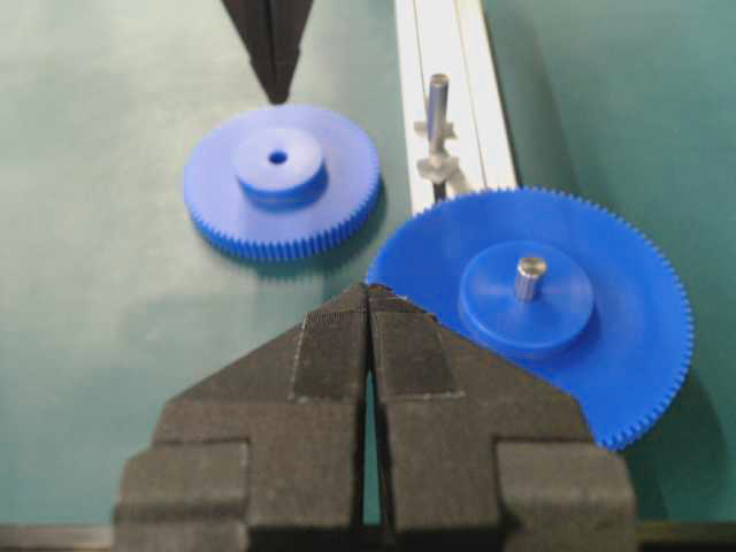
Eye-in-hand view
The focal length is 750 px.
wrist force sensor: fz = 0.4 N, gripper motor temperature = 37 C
<question>What distance is pixel (x=45, y=332) from the camera at? Give it in inches.</question>
<answer>16.4 inches.</answer>
<question>What depth would a depth sensor at the camera report for the shaft at (x=437, y=104)? Give it in inches.</question>
<answer>17.4 inches.</answer>
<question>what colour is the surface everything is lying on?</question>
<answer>dull green, a bit teal</answer>
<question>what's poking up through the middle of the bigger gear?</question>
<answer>a short metal shaft is sticking up through its center.</answer>
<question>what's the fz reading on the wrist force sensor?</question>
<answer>0.4 N</answer>
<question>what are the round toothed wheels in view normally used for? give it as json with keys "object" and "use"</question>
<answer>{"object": "gear", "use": "passing rotation and torque between shafts"}</answer>
<question>Tell me how far into the scene the small gear at (x=335, y=196) sits, measured from the camera. Give it in inches.</question>
<answer>17.5 inches.</answer>
